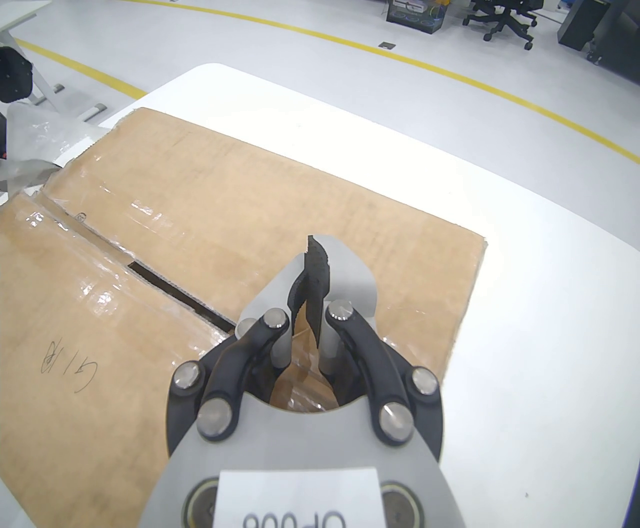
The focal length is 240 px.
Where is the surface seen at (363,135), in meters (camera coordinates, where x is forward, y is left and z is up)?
(0.428, -0.102, 0.223)

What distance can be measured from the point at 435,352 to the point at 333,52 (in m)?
2.37

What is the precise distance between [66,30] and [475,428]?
456.8cm

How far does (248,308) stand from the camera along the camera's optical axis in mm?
94

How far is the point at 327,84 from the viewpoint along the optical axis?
1.59 metres

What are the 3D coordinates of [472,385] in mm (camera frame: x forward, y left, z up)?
(247, -180, -139)

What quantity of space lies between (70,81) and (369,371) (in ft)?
9.73

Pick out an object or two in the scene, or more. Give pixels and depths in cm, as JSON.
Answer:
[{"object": "box", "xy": [200, 200], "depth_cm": 16.4}]

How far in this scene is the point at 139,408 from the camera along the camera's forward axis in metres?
0.11

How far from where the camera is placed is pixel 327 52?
1798 millimetres

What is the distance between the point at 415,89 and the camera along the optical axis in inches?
61.15

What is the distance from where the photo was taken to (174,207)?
0.16 m

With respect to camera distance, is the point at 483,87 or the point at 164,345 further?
the point at 483,87

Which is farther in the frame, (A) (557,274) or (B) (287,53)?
(B) (287,53)

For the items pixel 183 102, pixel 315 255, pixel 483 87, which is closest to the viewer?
pixel 315 255

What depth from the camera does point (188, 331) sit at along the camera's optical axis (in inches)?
4.80

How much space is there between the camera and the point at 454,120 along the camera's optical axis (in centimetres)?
139.9

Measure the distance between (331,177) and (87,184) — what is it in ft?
0.60
